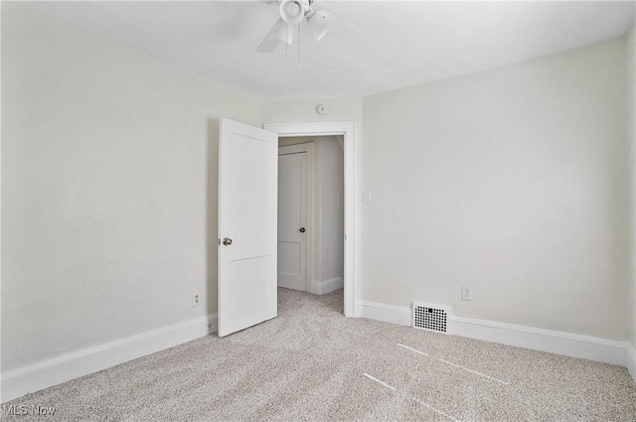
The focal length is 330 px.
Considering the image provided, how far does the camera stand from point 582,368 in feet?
7.50

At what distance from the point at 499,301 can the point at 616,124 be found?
1.55m

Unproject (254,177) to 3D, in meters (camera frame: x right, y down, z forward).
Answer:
(-0.62, -0.33, 3.30)

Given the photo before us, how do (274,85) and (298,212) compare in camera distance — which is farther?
(298,212)

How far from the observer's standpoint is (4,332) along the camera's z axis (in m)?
1.92

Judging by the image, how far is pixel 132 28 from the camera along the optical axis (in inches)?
88.0

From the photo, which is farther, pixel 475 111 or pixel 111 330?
pixel 475 111

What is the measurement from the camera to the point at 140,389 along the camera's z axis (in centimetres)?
205

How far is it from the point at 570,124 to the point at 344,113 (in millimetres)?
1975

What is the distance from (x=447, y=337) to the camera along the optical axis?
2930mm

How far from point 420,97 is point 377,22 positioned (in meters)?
1.24

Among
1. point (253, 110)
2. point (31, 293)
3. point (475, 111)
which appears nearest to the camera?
point (31, 293)

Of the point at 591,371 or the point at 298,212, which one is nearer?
the point at 591,371

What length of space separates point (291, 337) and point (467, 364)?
1407 mm

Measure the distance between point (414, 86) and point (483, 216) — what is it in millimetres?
1396

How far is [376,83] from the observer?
10.5ft

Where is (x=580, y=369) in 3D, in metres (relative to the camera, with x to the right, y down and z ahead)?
(1.78, 1.08, 2.27)

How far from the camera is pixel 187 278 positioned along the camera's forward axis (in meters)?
2.93

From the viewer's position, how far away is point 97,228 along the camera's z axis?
233 cm

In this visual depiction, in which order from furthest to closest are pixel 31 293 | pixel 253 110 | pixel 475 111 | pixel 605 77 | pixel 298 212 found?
pixel 298 212 > pixel 253 110 > pixel 475 111 > pixel 605 77 > pixel 31 293

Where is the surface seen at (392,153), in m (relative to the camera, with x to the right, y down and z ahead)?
(0.75, -0.58, 3.38)

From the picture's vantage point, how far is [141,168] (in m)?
2.59

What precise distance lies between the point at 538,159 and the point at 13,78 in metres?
3.58
